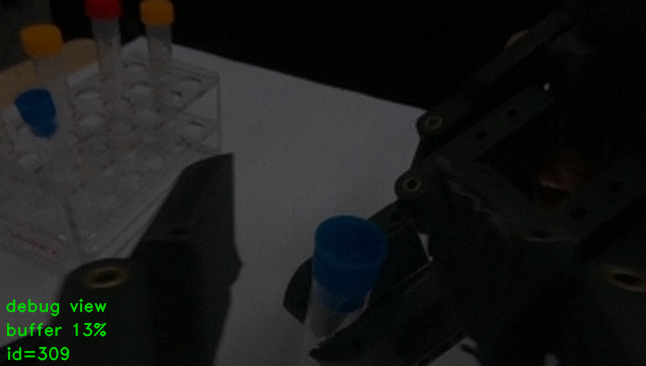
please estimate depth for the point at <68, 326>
0.058m

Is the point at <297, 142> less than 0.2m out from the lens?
no

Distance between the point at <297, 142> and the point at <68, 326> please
0.364m

